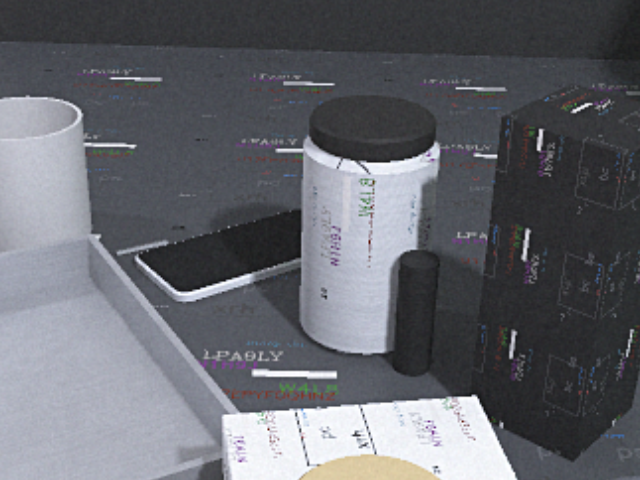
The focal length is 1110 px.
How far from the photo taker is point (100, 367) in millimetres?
696

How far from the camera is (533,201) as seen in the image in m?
0.586

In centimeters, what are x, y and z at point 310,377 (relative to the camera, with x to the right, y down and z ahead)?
(-0.6, 8.7, 69.7)

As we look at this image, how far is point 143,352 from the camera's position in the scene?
71.3cm

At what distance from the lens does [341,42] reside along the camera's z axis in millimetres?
1283

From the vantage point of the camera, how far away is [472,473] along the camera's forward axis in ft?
1.697

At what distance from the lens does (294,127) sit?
1.074 metres

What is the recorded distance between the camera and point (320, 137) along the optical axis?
66.7 cm

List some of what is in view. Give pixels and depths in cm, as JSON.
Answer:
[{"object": "phone", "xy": [226, 258], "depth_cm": 81.8}, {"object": "cylinder", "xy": [415, 312], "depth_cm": 67.9}, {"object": "jar", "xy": [363, 215], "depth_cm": 66.8}]

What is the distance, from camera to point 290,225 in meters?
0.870

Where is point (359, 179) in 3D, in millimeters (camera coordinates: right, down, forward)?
(24, -35, 658)
